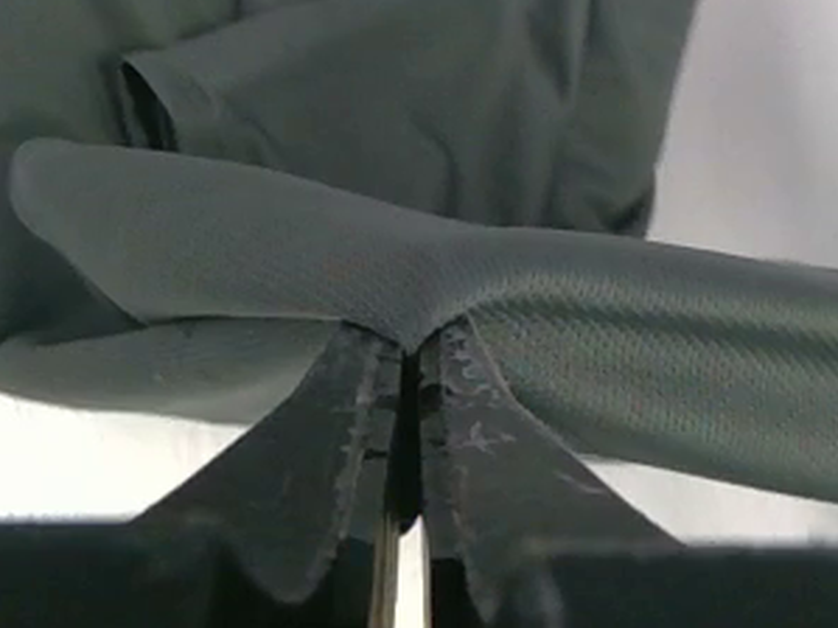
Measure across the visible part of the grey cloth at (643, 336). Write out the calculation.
Actual span ~ 3.1 cm
Edge pixels: (628, 458), (656, 244)
Span in pixels = sqrt((656 - 628)**2 + (458 - 244)**2) = 216 px
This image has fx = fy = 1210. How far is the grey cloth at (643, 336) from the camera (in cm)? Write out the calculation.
Distance = focal length * actual span / span in pixels = 1210 * 3.1 / 216 = 17.4 cm
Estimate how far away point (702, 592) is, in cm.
3.3
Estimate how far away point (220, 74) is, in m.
0.336
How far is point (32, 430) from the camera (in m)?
0.299
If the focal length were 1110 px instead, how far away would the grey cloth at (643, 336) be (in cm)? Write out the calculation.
Distance = focal length * actual span / span in pixels = 1110 * 3.1 / 216 = 15.9 cm
